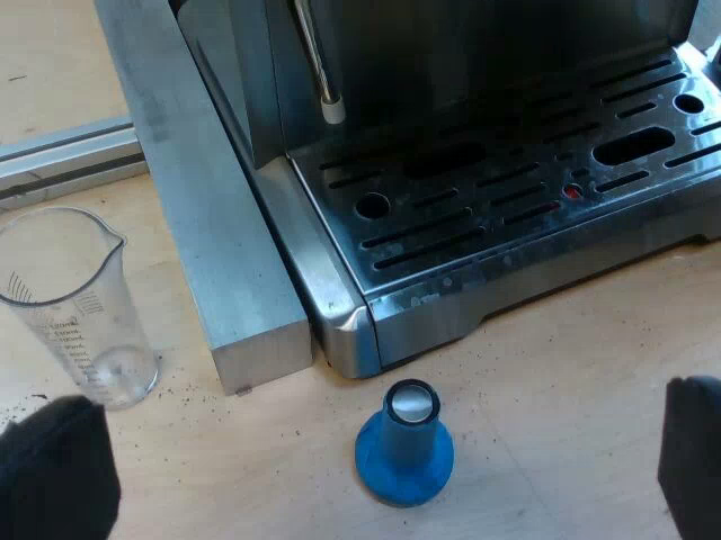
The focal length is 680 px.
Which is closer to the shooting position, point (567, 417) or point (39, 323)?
point (39, 323)

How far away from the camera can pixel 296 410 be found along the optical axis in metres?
0.370

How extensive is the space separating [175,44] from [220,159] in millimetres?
119

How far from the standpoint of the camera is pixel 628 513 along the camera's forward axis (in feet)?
1.130

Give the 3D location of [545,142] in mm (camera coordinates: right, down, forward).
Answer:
(107, -88, 416)

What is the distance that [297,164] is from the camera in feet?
1.298

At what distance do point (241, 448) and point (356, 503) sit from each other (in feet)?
0.218

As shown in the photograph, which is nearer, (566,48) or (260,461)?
(260,461)

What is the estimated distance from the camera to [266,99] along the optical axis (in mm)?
372

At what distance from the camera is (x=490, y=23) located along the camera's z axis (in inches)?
15.61

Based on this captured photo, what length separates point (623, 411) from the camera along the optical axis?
1.236 feet

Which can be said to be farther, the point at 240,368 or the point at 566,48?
the point at 566,48

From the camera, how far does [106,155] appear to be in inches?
17.56

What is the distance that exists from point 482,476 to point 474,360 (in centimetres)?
6.8

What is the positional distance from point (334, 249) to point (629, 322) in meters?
0.185

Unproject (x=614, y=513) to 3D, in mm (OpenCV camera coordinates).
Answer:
(122, 113, 344)

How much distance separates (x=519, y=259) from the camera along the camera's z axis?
367 millimetres

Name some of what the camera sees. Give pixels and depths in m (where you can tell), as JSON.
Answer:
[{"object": "espresso machine", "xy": [338, 304], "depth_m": 0.344}, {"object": "blue tamper", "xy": [403, 448], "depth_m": 0.310}, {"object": "measuring glass", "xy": [73, 304]}, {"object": "steam wand", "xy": [321, 68], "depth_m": 0.360}, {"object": "metal bar", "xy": [214, 225], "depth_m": 0.375}, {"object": "wooden table", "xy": [563, 371], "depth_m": 0.390}]
